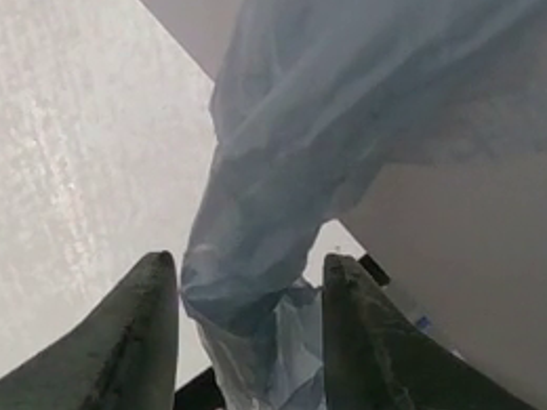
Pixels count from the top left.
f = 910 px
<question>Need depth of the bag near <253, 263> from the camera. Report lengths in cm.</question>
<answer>About 12.8 cm.</answer>
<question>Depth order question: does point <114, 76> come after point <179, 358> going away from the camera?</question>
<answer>no</answer>
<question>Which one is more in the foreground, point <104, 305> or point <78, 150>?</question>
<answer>Should be point <104, 305>.</answer>
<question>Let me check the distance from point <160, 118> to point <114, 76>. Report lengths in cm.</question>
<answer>I'd say 2.4 cm.</answer>
